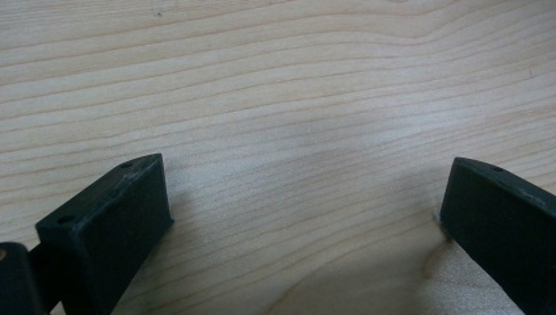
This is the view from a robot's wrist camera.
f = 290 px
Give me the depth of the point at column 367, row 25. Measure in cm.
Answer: The camera is 16.0 cm from the point at column 367, row 25.
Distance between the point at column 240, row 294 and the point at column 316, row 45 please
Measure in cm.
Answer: Just about 12.7 cm.
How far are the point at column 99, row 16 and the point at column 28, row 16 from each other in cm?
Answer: ~3.6 cm
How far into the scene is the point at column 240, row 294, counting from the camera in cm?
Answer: Approximately 11.3 cm.
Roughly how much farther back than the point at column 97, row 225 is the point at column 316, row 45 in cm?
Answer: Something like 9.1 cm.
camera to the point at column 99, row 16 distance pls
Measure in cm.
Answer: 15.2 cm or so.
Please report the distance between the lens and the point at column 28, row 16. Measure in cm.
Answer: 15.0 cm or so.
